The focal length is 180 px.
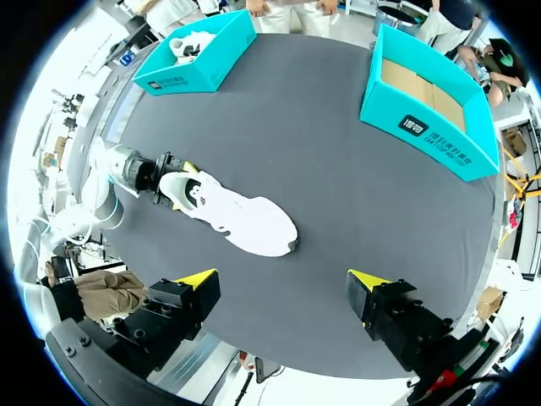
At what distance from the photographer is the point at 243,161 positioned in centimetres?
38.3

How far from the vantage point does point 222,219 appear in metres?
0.305

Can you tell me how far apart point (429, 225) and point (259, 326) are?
478 mm

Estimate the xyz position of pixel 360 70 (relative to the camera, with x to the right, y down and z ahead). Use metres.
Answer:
(0.213, -0.383, 0.349)

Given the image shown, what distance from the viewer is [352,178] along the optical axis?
1.136 feet

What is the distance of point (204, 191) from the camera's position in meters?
0.303

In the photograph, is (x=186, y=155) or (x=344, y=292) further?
(x=186, y=155)

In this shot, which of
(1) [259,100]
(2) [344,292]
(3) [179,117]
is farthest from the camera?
(3) [179,117]

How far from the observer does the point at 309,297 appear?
0.349 metres

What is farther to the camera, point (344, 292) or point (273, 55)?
point (273, 55)

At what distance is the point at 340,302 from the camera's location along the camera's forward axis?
0.338m

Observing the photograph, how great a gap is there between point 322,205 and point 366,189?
0.101 metres

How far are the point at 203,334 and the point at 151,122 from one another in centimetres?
94.0

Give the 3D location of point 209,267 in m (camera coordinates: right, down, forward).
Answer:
(-0.181, 0.144, 0.386)

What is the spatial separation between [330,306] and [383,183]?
291 millimetres

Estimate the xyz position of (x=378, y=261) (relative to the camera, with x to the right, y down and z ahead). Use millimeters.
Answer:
(202, 115, 330)

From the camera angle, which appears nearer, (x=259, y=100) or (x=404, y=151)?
(x=404, y=151)

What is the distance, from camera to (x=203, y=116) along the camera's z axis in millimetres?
409

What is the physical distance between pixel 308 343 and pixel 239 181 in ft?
1.400

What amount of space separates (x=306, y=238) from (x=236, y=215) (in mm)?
147

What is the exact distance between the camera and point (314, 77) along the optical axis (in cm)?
36.8

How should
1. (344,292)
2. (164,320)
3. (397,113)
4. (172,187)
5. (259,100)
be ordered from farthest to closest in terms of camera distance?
(259,100) > (344,292) > (172,187) > (397,113) > (164,320)

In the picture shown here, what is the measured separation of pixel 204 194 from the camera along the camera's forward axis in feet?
0.994
